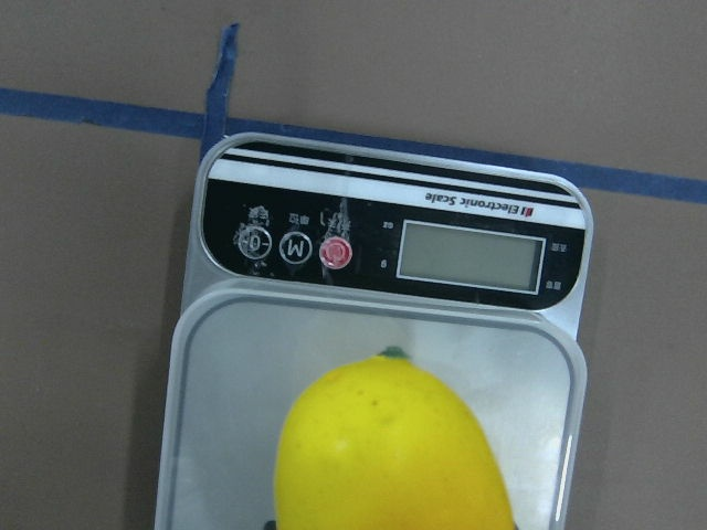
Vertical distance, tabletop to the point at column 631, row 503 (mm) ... 0
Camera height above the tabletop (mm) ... 207
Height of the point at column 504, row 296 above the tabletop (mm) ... 22
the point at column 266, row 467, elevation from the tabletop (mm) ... 37
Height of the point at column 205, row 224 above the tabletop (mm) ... 22
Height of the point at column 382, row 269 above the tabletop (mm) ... 23
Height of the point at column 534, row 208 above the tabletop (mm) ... 21
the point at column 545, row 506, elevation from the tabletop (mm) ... 34
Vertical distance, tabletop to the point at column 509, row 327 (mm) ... 33
